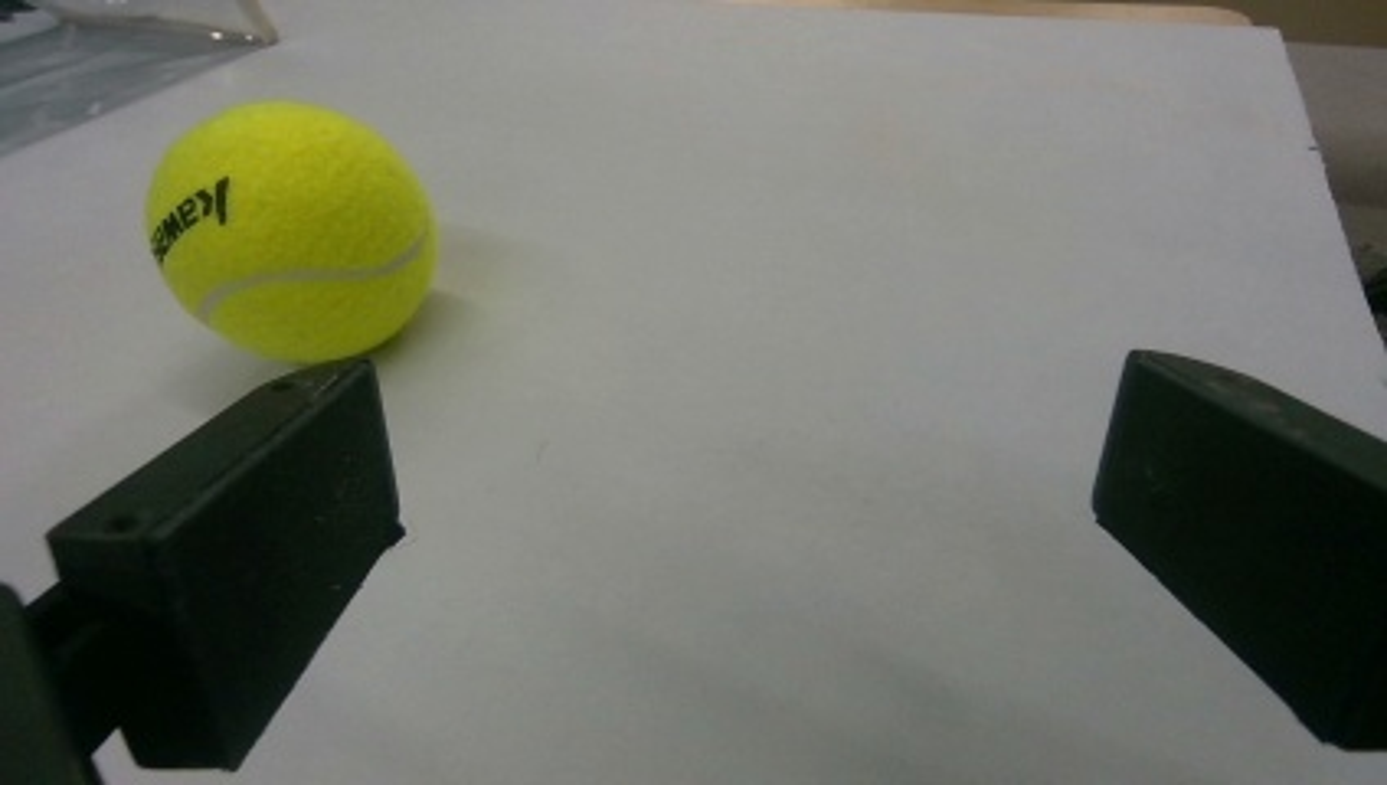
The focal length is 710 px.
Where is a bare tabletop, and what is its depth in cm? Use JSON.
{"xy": [819, 246], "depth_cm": 22.3}
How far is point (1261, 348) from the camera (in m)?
0.176
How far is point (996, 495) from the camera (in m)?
0.152
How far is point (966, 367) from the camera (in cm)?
17.9
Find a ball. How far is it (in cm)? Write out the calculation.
Pixel: (292, 230)
Edge pixels: (291, 103), (291, 361)
Size in pixels = 361 - 103 = 258 px
True size ≈ 6.3 cm
Depth = focal length × true size / size in pixels = 710 × 6.3 / 258 = 17.3 cm
